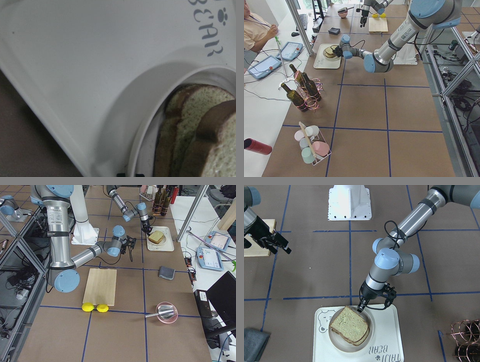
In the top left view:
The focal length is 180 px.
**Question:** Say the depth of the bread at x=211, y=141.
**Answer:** Depth: 12.7 cm.

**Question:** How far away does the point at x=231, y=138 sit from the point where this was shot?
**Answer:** 13.1 cm, roughly.

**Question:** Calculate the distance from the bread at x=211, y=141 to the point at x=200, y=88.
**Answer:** ~5.4 cm

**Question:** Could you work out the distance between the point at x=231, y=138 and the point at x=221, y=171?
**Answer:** Somewhere around 2.5 cm.

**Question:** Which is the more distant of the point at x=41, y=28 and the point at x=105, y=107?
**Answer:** It's the point at x=105, y=107.

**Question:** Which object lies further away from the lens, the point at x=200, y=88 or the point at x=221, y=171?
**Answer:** The point at x=200, y=88 is the more distant one.

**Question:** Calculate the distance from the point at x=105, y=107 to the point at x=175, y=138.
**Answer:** Straight line: 6.4 cm.

